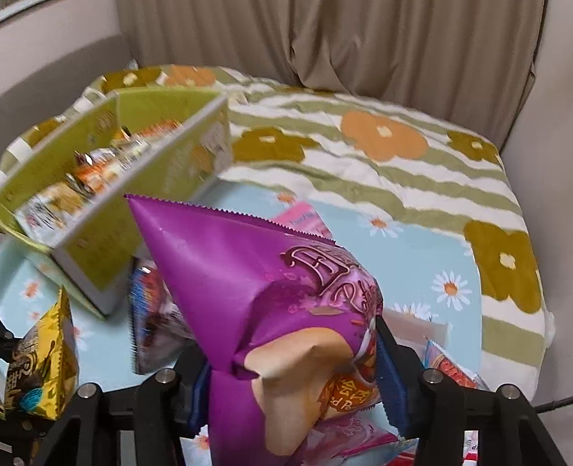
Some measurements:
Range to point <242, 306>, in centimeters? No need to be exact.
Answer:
7cm
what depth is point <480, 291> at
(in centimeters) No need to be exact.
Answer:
24cm
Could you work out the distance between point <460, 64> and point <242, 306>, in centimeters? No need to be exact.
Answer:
129cm
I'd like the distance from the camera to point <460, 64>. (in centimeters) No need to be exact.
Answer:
84cm
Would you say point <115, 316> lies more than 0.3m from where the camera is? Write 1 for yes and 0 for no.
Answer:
0
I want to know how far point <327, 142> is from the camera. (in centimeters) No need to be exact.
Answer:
72cm
